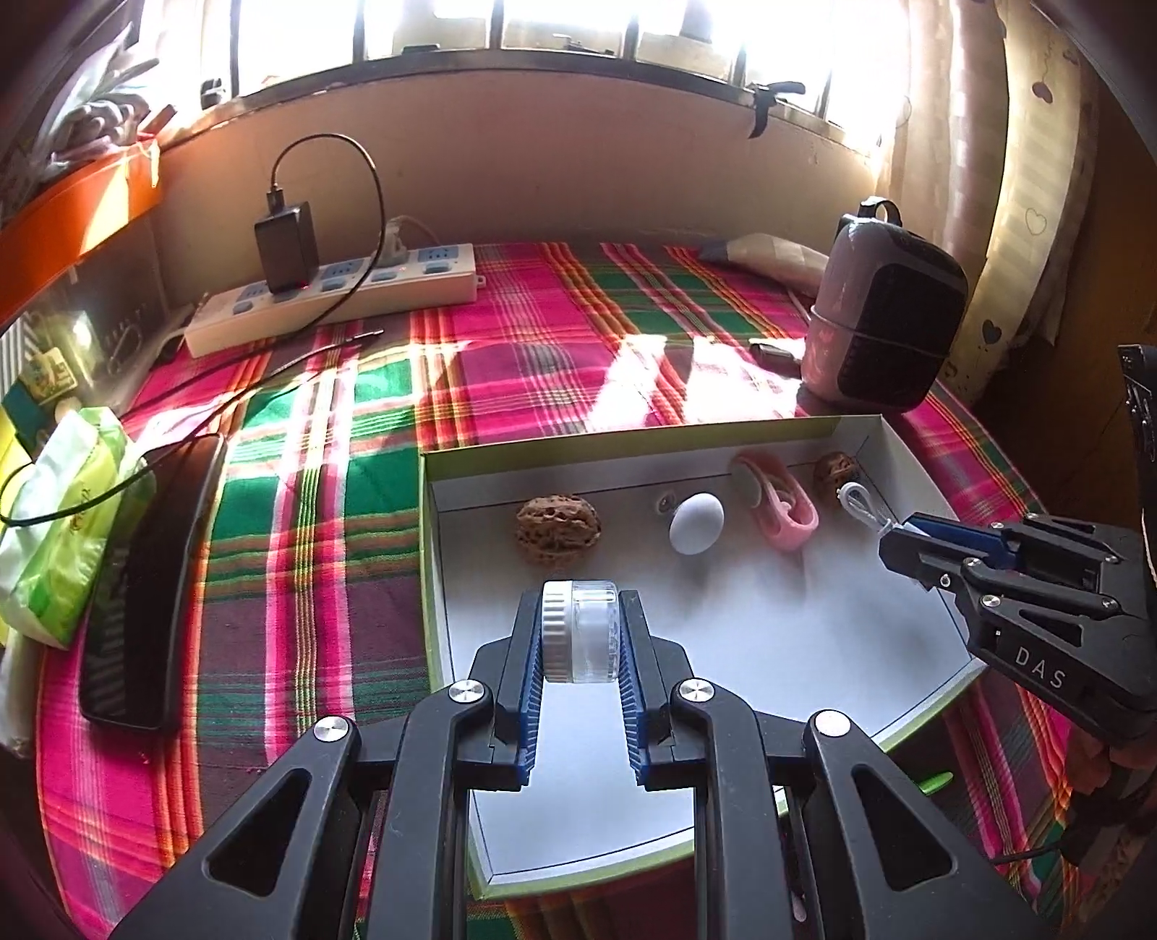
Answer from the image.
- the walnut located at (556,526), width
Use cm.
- About 2.9cm, judging by the image.
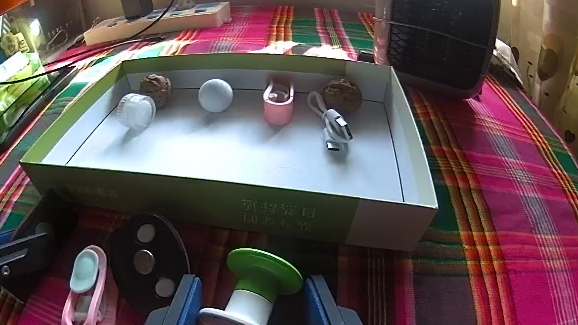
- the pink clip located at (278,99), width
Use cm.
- About 2.1cm, judging by the image.
